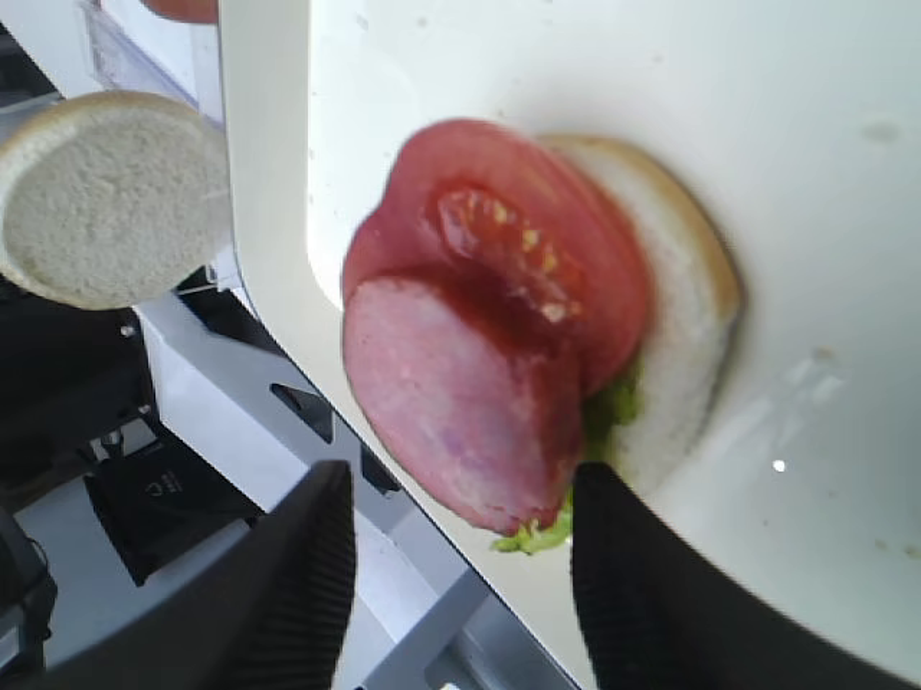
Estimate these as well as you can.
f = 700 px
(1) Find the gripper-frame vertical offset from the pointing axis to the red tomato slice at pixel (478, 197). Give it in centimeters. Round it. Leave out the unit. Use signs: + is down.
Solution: -5
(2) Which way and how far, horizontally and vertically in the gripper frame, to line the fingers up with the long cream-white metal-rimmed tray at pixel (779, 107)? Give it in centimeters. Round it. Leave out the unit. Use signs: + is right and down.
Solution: 5, -6
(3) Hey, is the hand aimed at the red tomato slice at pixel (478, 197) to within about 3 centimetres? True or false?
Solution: False.
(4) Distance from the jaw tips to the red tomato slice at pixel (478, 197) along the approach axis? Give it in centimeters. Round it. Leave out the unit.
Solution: 3
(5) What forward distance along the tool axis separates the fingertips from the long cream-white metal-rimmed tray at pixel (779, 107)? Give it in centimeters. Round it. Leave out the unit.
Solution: 2
